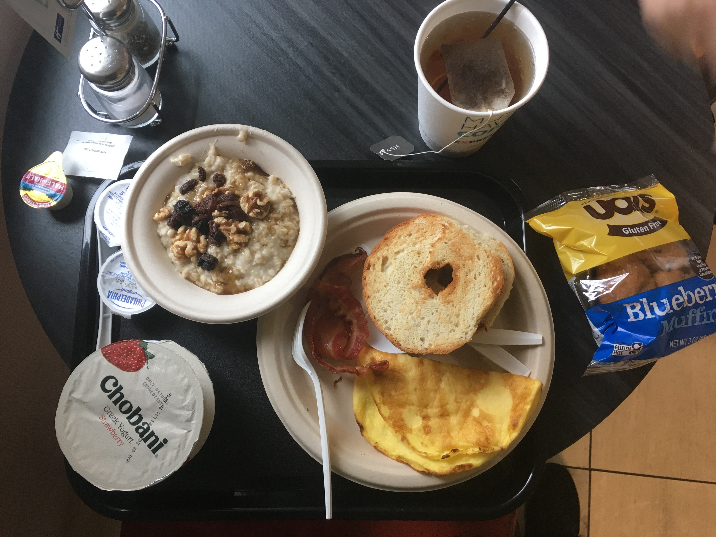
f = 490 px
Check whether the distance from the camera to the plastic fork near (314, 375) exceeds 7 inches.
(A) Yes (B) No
A
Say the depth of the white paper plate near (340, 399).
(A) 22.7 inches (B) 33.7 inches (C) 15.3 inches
C
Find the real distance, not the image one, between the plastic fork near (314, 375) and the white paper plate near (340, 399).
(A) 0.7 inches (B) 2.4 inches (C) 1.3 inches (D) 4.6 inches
C
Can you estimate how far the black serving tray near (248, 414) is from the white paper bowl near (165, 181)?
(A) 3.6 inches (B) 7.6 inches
B
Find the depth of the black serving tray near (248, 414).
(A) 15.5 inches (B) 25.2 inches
A
